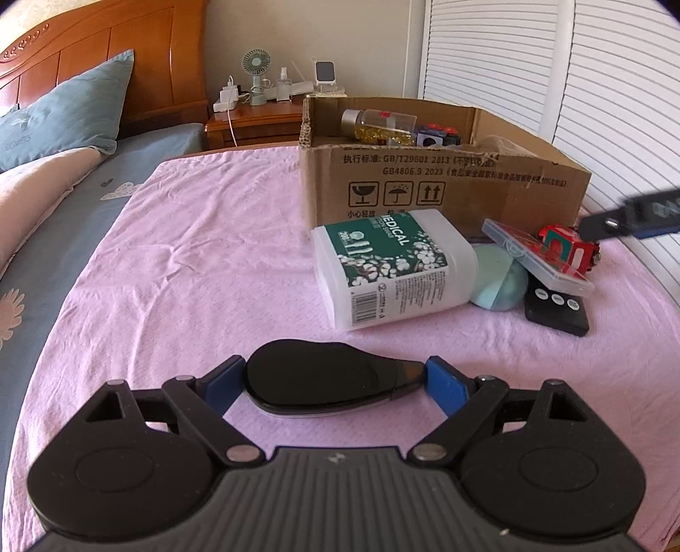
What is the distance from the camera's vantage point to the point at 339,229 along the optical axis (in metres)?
0.18

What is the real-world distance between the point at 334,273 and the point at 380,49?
127.3 cm

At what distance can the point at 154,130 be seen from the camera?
2.800 ft

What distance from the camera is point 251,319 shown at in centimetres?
18.0

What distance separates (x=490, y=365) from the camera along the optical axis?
15.5 cm

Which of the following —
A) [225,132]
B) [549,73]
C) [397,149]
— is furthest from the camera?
[225,132]

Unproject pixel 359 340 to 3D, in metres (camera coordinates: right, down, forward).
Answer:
(0.013, 0.030, 0.169)

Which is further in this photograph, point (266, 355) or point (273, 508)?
point (266, 355)

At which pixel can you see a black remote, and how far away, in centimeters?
(557, 310), 17.3 centimeters

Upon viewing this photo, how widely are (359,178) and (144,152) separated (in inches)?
29.86

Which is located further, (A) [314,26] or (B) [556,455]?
(A) [314,26]

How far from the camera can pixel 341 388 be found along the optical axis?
12.7 cm

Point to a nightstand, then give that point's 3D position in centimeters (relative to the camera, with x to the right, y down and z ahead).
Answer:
(255, 117), at (-22.9, -47.4, 79.0)

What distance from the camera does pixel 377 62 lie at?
1040 mm

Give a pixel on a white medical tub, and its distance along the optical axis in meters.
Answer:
[393,272], 0.152 meters

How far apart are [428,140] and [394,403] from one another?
31.8 centimetres

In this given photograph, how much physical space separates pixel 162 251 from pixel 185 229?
33mm

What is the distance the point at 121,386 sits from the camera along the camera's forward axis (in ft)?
0.26

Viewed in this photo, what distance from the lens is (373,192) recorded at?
0.20 m

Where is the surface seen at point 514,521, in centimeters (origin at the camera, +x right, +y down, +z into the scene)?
(3.1, 4.1, 3.6)
